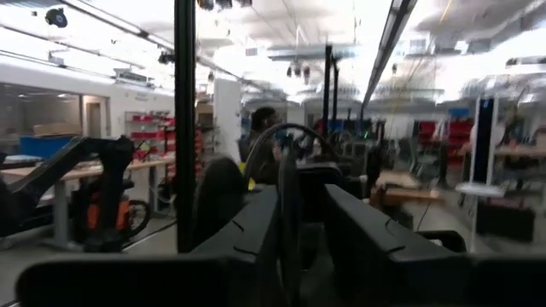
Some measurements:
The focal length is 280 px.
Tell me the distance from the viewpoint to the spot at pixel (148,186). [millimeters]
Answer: around 3699mm
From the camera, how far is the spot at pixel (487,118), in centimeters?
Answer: around 243.2cm
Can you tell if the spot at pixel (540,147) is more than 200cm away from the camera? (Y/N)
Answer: Y
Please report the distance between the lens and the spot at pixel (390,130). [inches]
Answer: around 191.8in
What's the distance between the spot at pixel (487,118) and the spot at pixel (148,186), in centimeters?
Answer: around 388.1cm
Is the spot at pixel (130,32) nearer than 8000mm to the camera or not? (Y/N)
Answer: Y
